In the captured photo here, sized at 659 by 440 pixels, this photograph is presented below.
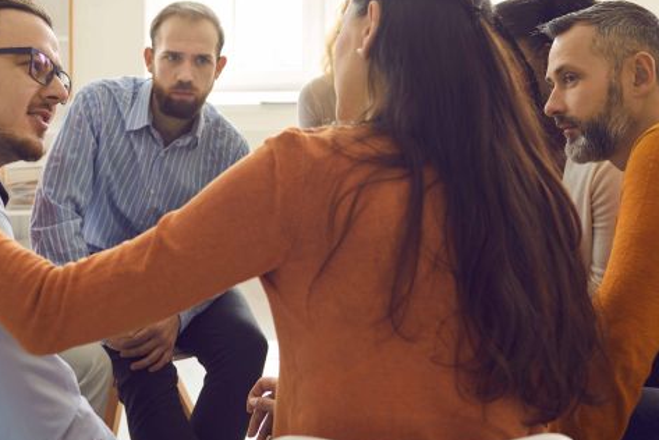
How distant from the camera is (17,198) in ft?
13.6

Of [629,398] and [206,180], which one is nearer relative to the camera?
[629,398]

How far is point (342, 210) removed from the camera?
1062 millimetres

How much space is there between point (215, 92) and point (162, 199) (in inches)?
111

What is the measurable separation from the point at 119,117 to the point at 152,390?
0.87 metres

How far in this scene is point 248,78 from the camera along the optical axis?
219 inches

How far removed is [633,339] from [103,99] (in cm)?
184

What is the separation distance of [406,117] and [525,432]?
0.38 m

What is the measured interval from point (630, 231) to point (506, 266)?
34 cm

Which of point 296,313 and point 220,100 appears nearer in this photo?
point 296,313

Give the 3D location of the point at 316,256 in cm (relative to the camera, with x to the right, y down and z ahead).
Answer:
(-1, 4, 108)

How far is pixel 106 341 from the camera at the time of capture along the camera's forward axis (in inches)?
90.1

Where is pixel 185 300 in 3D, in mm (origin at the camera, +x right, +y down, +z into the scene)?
(-152, 85, 1085)

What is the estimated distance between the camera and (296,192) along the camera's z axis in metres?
1.06

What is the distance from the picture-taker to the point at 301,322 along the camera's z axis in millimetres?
1104

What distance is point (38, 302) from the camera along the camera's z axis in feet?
3.61

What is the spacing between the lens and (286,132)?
1.09m

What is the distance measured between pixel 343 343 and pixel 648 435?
2.75 ft

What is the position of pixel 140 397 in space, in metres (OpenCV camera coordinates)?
(-0.41, 0.39, 2.23)

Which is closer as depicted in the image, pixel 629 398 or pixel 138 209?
pixel 629 398

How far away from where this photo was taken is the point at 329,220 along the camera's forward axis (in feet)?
3.49

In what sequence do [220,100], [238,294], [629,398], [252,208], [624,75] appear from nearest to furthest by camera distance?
[252,208] → [629,398] → [624,75] → [238,294] → [220,100]

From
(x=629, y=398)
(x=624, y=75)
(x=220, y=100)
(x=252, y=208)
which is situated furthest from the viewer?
(x=220, y=100)
